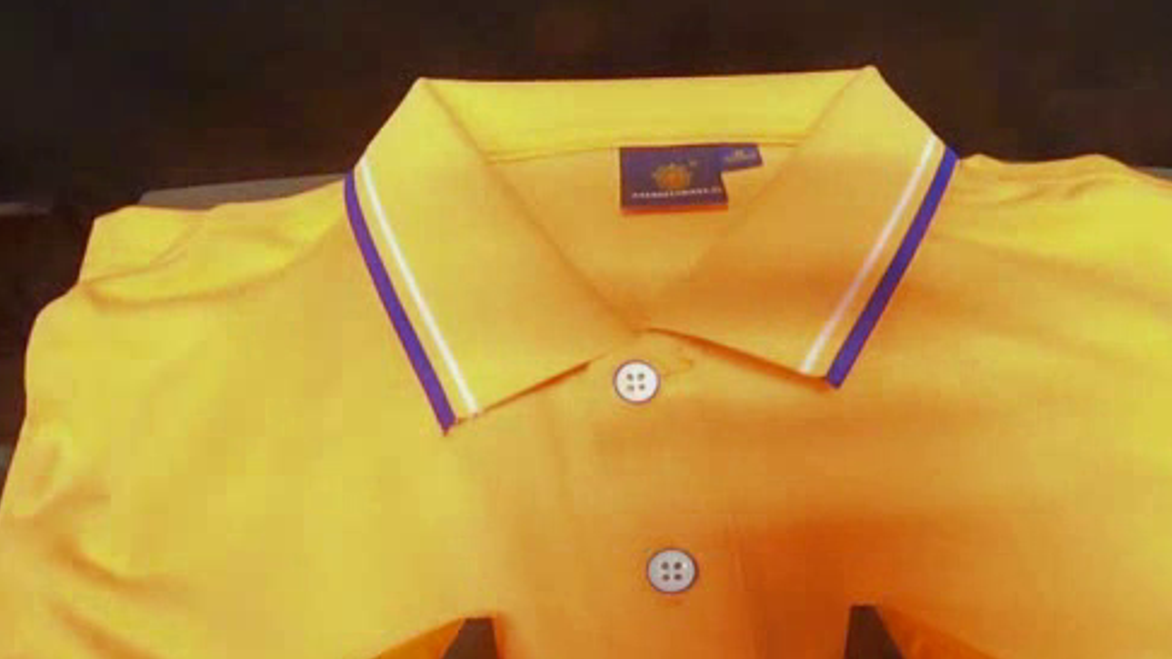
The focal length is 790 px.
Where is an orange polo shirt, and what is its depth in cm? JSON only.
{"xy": [688, 370], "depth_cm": 19.7}
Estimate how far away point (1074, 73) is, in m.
0.538
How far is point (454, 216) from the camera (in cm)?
23.1
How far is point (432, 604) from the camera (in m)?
0.158
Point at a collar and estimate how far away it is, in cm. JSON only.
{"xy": [495, 310], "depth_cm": 20.9}
